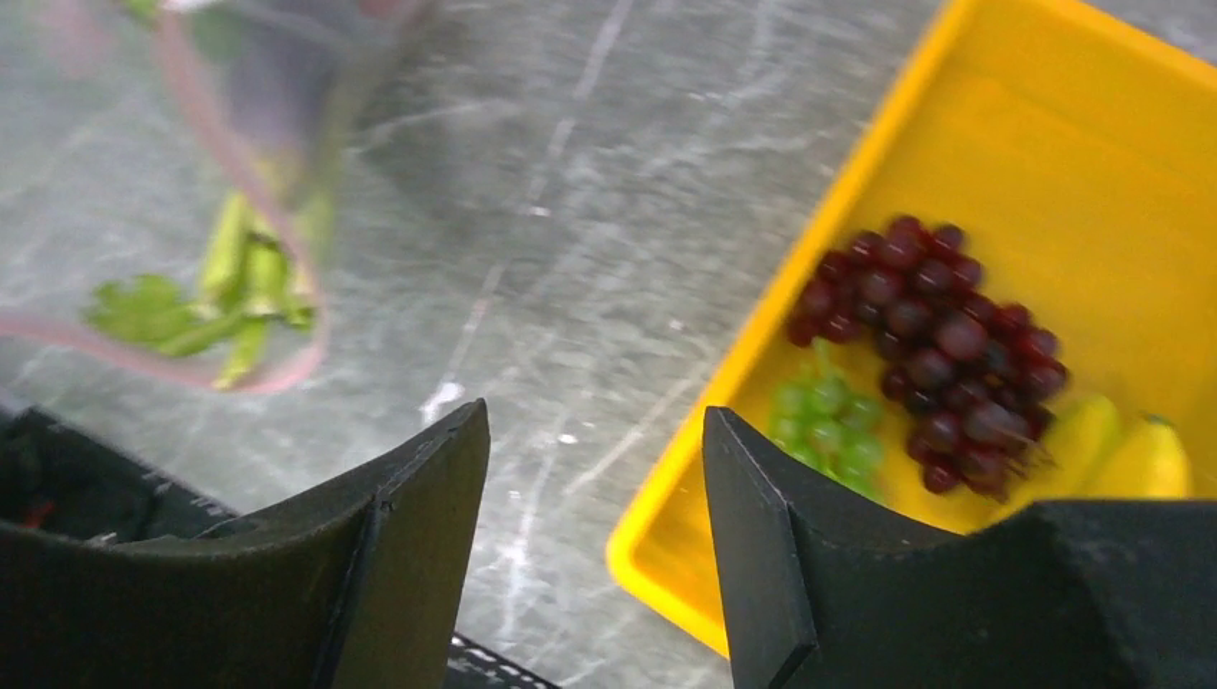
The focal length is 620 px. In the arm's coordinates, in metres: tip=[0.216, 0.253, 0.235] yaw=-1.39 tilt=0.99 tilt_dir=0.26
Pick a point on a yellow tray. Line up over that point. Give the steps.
Yellow tray: pixel (1041, 139)
Spot straight below the gripper: (660, 417)
Gap right in the image ~ 0.227 m
Gap up in the image ~ 0.162 m
Image right, in the arm's axes = (cos(yaw), sin(yaw)) = (cos(-1.39), sin(-1.39)) = (0.180, -0.984)
Image up, in the arm's axes = (-sin(yaw), cos(yaw)) = (0.984, 0.180)
Move = gap right * image right + gap up * image up = 0.227 * (0.180, -0.984) + 0.162 * (0.984, 0.180) = (0.200, -0.194) m
Target = tip + move = (0.216, 0.253) + (0.200, -0.194) = (0.416, 0.059) m
Length of the move = sqrt(0.200**2 + (-0.194)**2) = 0.279 m
Lined up already (within 0.02 m)? 0.279 >= 0.02, so no
